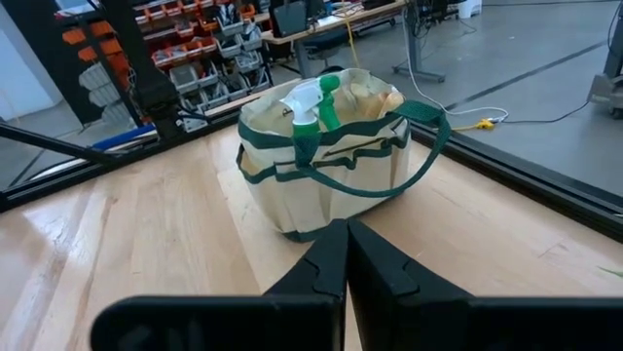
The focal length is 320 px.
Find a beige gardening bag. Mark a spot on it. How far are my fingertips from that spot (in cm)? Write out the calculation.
Where the fingertips would meet: at (343, 231), depth ≈ 10.9 cm
Beige gardening bag: at (321, 176), depth ≈ 27.3 cm
Forward = object depth − fingertip depth = 27.3 − 10.9 = 16.4 cm
Right of the fingertips ≈ -0.3 cm
Down from the fingertips ≈ -2.0 cm
Total distance = √(forward² + right² + down²) = √(16.4² + (-0.3)² + (-2.0)²) = 16.5 cm
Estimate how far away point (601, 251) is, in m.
0.274
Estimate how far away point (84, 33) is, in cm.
219.2
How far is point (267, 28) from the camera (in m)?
2.337
